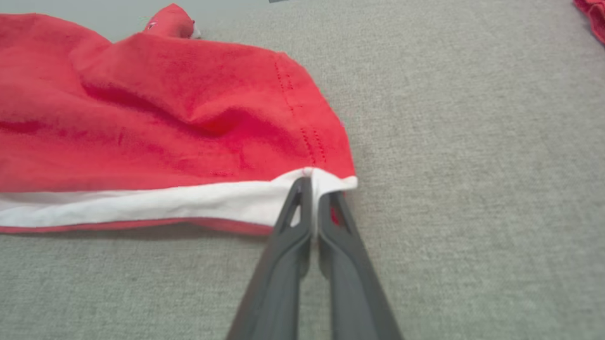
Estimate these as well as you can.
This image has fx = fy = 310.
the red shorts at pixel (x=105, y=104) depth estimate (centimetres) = 18
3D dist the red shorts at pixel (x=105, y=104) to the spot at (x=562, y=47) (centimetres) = 27
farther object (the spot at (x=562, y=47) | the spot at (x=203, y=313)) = spot at (x=562, y=47)
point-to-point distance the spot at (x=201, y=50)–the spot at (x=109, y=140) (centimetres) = 7
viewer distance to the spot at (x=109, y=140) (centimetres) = 17
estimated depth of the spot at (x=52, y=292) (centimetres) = 14
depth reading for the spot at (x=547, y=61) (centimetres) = 17
